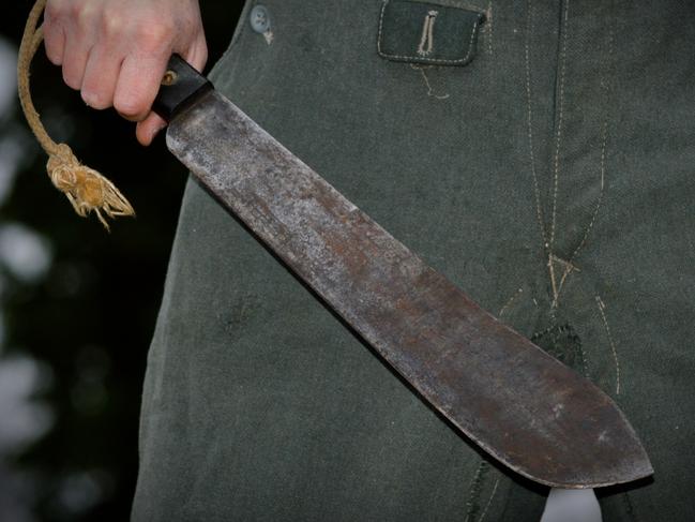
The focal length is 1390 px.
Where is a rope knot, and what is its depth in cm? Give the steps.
Location: (85, 187)
Opposite edges: (49, 157), (134, 214)
Size in the image = √((134 - 49)² + (214 - 157)²) = 102 px
Physical size ≈ 6.8 cm
Depth = focal length · physical size / size in the image = 1390 · 6.8 / 102 = 92.7 cm
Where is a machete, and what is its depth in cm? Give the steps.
Location: (402, 300)
Opposite edges: (157, 99), (629, 480)
Size in the image = √((629 - 157)² + (480 - 99)²) = 607 px
Physical size ≈ 37.2 cm
Depth = focal length · physical size / size in the image = 1390 · 37.2 / 607 = 85.2 cm
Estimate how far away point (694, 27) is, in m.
0.947
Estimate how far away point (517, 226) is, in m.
0.926
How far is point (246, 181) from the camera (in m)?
0.884
